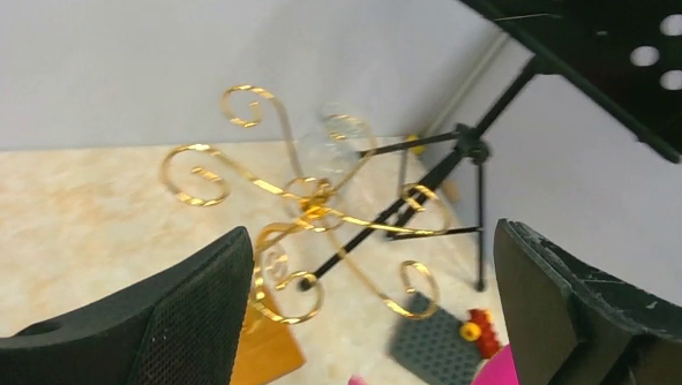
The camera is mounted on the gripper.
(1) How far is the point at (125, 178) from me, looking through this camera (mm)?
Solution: 750 mm
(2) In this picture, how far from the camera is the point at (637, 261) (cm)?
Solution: 80.9 cm
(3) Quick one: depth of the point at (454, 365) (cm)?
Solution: 76.5 cm
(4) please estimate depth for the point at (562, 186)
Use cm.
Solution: 90.5 cm
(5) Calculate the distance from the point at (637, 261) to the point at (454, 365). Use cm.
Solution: 36.3 cm
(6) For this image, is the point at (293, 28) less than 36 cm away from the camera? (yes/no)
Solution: No
